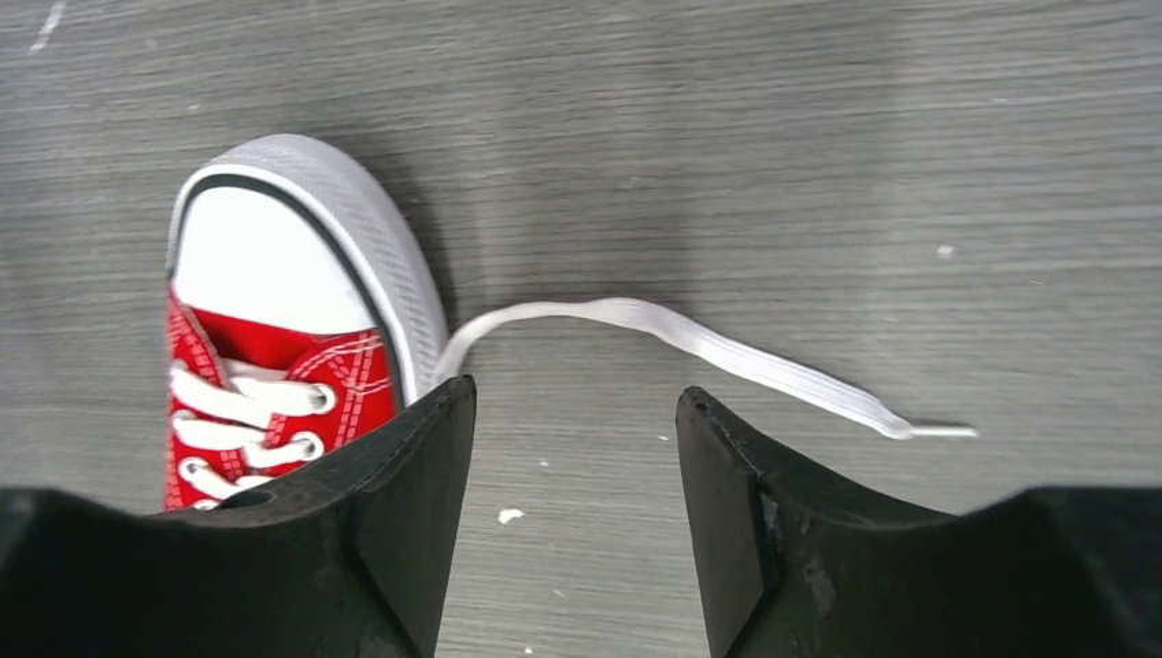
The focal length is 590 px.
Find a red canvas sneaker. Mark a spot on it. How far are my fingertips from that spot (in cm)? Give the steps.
Where the fingertips would meet: pixel (571, 398), depth ≈ 14.9 cm
Red canvas sneaker: pixel (308, 332), depth ≈ 17.2 cm
Ahead = object depth − fingertip depth = 17.2 − 14.9 = 2.3 cm
Right of the fingertips ≈ -7.7 cm
Down from the fingertips ≈ -1.6 cm
Straight-line distance = √(ahead² + right² + down²) = √(2.3² + (-7.7)² + (-1.6)²) = 8.2 cm
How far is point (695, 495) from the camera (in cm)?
13.0
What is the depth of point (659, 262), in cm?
18.8
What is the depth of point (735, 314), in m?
0.188
